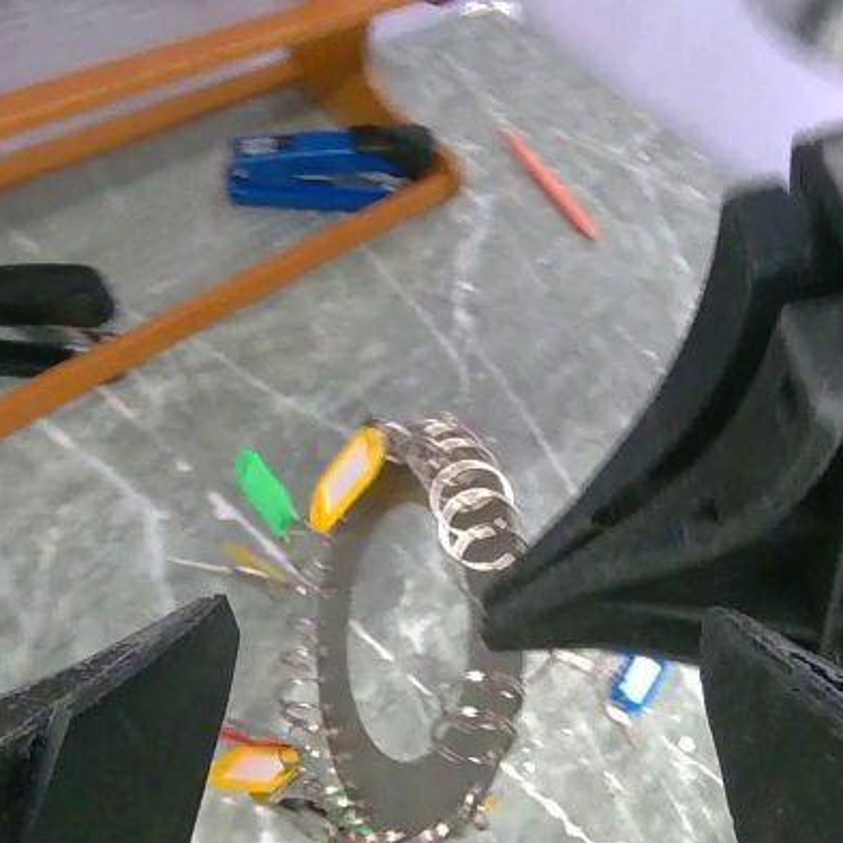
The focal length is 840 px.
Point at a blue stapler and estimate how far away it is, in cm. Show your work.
Position in the image: (349, 170)
Edge pixels: (226, 179), (433, 162)
Apparent span = sqrt((433 - 226)^2 + (179 - 162)^2) = 208 px
Actual span ≈ 15.2 cm
Depth = focal length * actual span / apparent span = 840 * 15.2 / 208 = 61.4 cm
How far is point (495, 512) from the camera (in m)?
0.226
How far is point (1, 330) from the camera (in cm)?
48.2
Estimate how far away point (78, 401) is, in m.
0.494
